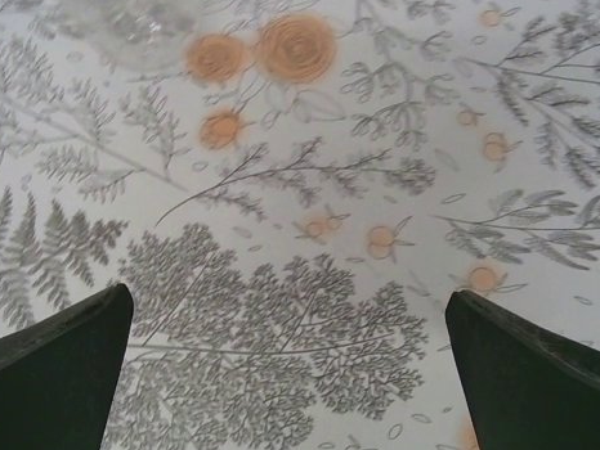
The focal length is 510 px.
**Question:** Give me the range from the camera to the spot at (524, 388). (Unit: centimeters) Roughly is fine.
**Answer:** 10cm

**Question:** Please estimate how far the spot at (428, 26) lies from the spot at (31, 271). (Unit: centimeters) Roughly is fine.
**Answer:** 23cm

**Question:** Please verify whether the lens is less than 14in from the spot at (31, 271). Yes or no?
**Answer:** yes

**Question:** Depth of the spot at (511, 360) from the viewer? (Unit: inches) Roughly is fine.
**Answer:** 4in

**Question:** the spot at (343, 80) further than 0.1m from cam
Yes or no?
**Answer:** yes

